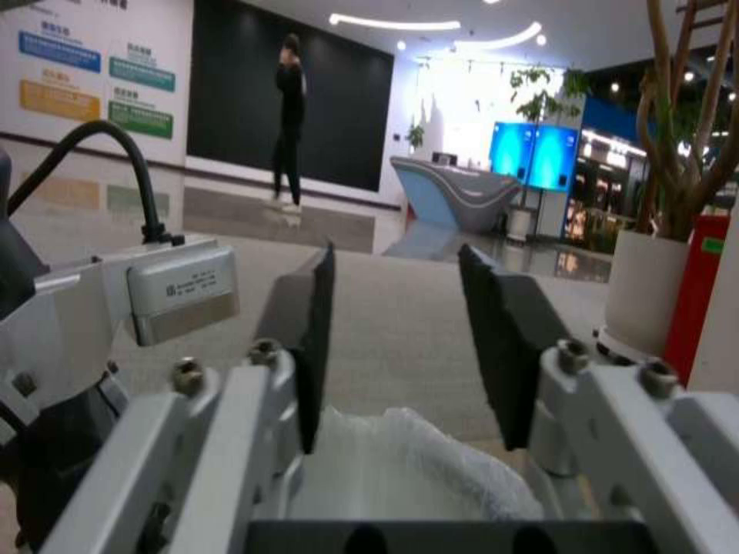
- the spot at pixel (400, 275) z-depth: 2.61 m.
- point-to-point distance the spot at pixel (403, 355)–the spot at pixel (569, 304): 1.92 m.
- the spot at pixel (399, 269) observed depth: 2.62 m.
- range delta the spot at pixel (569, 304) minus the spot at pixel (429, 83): -3.16 m.
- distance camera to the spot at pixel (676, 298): 1.53 m.
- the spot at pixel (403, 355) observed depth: 1.43 m.
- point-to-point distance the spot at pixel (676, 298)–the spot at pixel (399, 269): 1.53 m.
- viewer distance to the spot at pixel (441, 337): 1.69 m.
